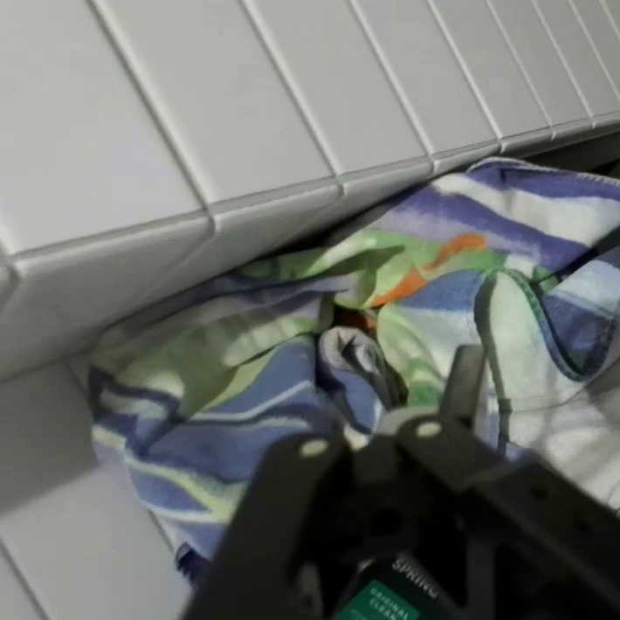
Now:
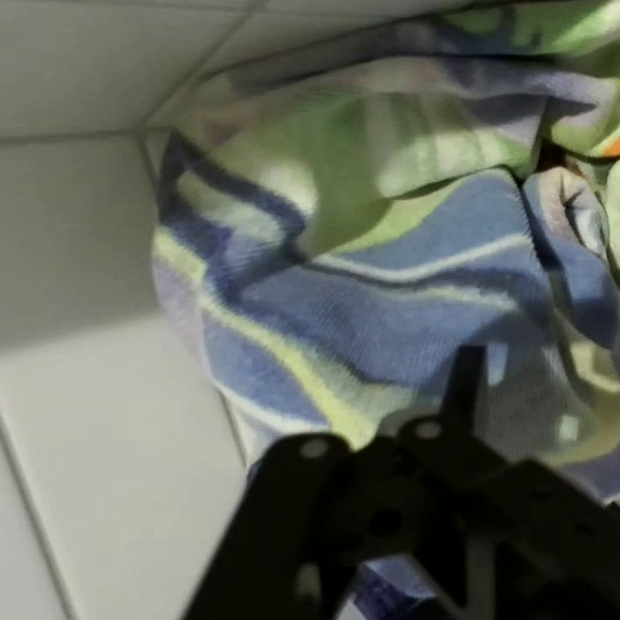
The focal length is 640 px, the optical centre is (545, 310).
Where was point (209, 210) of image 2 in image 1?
[121, 408]
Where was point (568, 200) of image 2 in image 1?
[346, 344]
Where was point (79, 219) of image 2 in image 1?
[38, 424]
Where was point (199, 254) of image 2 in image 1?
[120, 434]
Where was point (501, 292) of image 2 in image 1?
[298, 417]
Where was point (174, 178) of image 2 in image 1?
[97, 394]
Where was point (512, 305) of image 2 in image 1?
[304, 423]
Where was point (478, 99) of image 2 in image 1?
[272, 305]
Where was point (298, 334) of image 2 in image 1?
[184, 465]
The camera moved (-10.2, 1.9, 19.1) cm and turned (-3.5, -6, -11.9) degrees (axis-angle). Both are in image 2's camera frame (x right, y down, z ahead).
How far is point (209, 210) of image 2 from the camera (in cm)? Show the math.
Same point in image 1: (121, 408)
Lens distortion: small
With the camera's turn undone = (121, 408) rotated by (3.5, 6, 11.9) degrees = (206, 287)
Shift in y = 287 - 210 = 77 px
Pixels from centre = 287 - 310 = -23 px
Depth = (focal length × move down - pixels from centre × move ahead) / shift = (640 × 1.9 - (-23) × 19.1) / 77 = (1216 - (-439.3)) / 77 = 1655.3 / 77 = 21.5 cm
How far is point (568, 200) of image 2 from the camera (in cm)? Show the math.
Same point in image 1: (346, 344)
Lens distortion: small
With the camera's turn undone = (346, 344) rotated by (3.5, 6, 11.9) degrees = (418, 271)
Shift in x = 418 - 568 = -150 px
Pixels from centre = 418 - 545 = -127 px
Depth = (focal length × move right - pixels from centre × move ahead) / shift = (640 × (-10.2) - (-127) × 19.1) / (-150) = (-6528 - (-2425.7)) / (-150) = -4102.3 / (-150) = 27.3 cm
